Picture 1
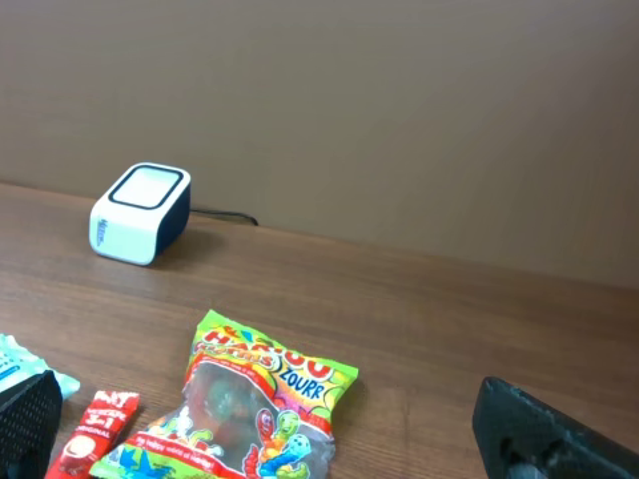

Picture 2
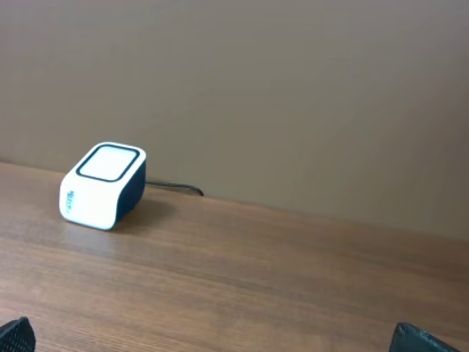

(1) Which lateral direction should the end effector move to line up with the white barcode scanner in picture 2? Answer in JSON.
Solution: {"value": "left"}
